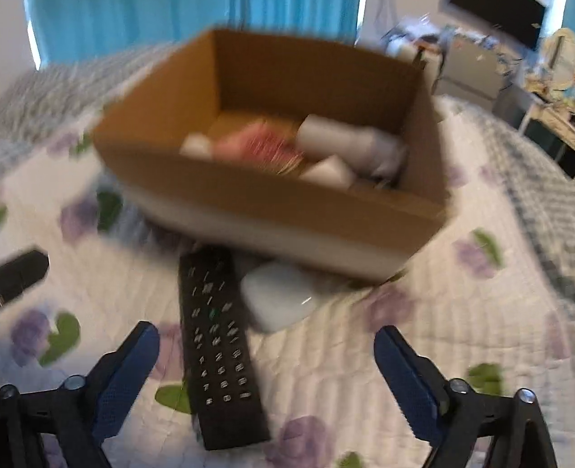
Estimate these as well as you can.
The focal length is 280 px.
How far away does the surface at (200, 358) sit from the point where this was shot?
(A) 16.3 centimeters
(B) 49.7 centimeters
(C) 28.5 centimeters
A
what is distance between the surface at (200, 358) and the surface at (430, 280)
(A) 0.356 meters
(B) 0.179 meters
B
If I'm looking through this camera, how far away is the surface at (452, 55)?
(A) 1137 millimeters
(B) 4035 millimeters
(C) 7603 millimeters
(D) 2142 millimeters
A
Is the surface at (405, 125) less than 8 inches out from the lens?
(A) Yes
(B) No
B
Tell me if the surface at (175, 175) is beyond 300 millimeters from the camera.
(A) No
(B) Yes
A
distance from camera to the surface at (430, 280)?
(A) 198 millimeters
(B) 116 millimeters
A
